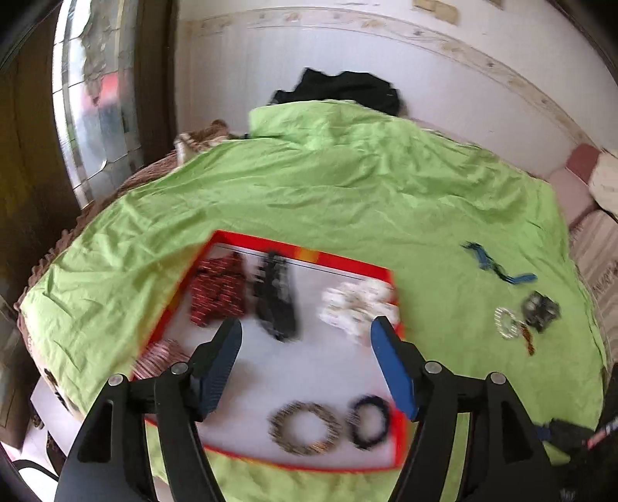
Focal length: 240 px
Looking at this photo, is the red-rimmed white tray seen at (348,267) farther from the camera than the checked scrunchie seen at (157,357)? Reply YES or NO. YES
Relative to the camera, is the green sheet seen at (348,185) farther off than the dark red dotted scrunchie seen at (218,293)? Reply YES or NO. YES
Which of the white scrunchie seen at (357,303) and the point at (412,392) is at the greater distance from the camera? white scrunchie seen at (357,303)
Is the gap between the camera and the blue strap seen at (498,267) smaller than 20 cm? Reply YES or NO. NO
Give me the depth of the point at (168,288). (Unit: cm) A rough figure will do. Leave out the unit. 26
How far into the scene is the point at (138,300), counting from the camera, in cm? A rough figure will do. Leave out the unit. 24
